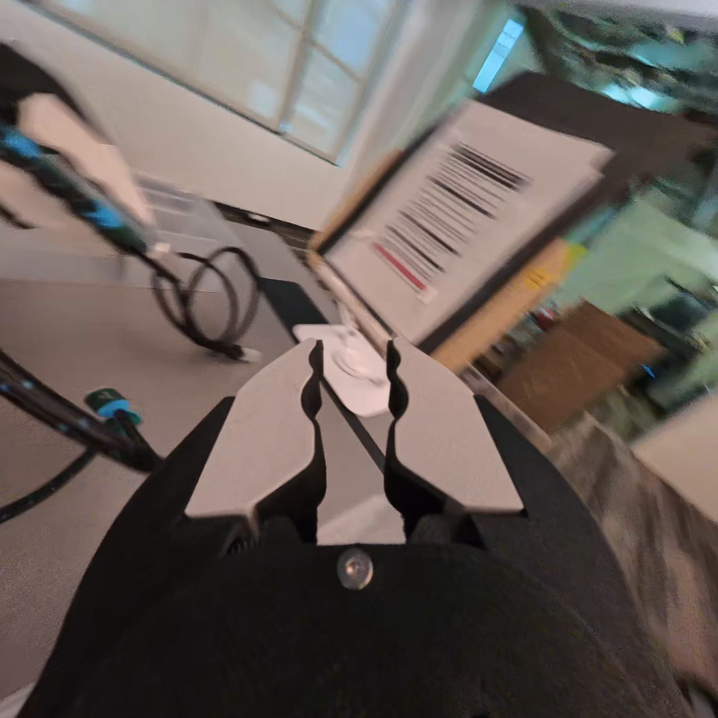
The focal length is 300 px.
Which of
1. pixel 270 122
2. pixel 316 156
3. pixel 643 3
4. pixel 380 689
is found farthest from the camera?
pixel 316 156

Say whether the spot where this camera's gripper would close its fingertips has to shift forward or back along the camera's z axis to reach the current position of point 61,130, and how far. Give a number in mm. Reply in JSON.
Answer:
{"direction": "forward", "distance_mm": 49}

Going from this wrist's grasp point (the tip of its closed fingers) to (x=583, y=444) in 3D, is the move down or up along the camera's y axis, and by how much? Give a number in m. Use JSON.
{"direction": "down", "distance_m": 0.761}

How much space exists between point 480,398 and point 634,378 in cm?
656.7

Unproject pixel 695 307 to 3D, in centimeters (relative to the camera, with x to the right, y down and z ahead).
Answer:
(504.9, -77.1, 451.6)

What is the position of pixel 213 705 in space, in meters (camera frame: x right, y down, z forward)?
(-0.018, 0.043, 0.038)

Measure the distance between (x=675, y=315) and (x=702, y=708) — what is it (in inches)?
215.37

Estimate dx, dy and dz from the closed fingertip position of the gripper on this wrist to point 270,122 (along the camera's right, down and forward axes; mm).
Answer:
(-769, -2060, 2488)

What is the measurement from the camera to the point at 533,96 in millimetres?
428

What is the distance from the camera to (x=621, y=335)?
6.726 feet

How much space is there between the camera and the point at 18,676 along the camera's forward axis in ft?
0.572

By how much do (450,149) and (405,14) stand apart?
3450 mm

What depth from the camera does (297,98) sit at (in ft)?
8.630

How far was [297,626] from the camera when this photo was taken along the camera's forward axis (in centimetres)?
4.4

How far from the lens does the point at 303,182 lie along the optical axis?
3.106m

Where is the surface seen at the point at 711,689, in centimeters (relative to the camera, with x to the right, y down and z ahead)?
(150.1, 140.7, 128.4)

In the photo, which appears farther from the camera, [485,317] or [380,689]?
[485,317]

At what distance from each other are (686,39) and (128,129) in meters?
4.088

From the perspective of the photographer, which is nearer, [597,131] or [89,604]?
[89,604]

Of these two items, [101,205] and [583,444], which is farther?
[583,444]

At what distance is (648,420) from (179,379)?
5.853 m

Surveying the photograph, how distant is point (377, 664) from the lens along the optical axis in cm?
4.1

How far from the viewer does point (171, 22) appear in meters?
1.955

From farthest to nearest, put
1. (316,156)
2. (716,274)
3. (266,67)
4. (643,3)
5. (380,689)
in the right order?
(716,274)
(316,156)
(266,67)
(643,3)
(380,689)

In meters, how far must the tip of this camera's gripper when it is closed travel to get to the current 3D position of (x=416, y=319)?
0.261

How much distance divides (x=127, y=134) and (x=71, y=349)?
2.762 metres

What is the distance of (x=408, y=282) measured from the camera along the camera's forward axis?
0.408 meters
